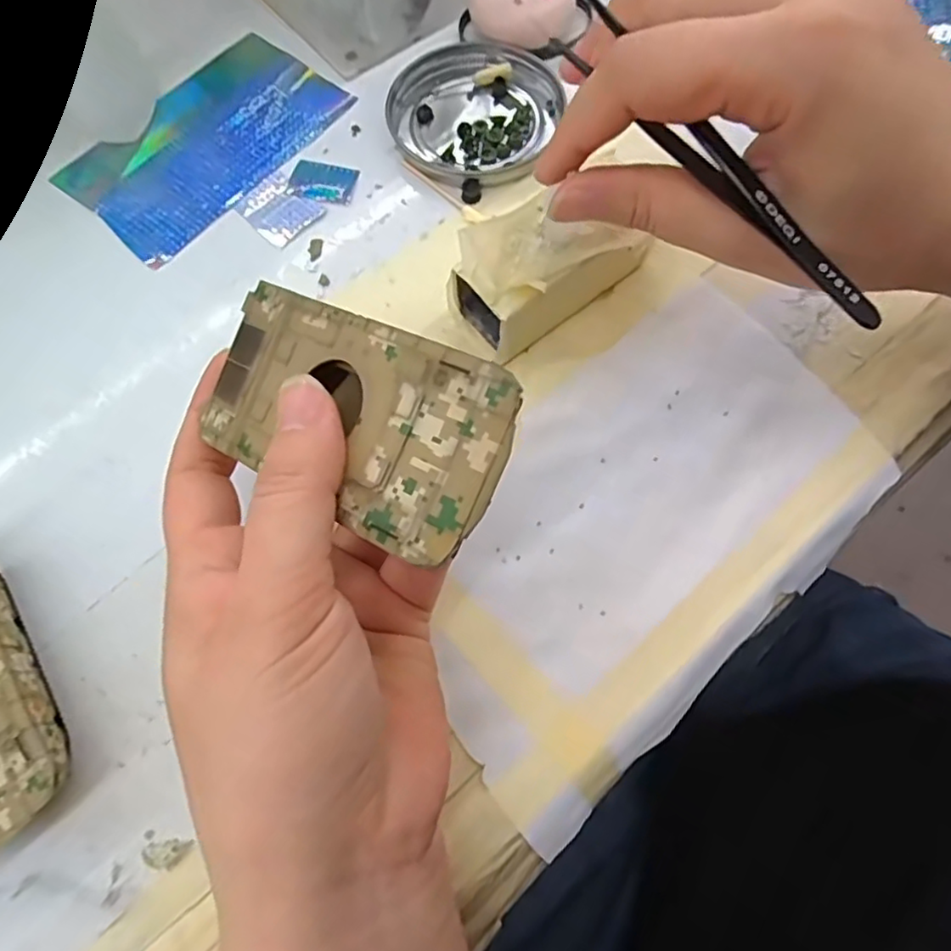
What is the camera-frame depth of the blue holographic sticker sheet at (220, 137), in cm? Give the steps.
Opposite edges: (104, 223), (300, 61)
Real span parallel to the image plane ≈ 11.7 cm
Apparent span = √((300 - 104)² + (223 - 61)²) = 254 px
Focal length ≈ 630 px
Distance from the camera = focal length · real span / apparent span = 630 · 11.7 / 254 = 29.0 cm
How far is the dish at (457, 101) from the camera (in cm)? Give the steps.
Opposite edges: (385, 102), (567, 102)
Real span parallel to the image plane ≈ 8.4 cm
Apparent span = 567 - 385 = 182 px
Distance from the camera = focal length · real span / apparent span = 630 · 8.4 / 182 = 29.1 cm
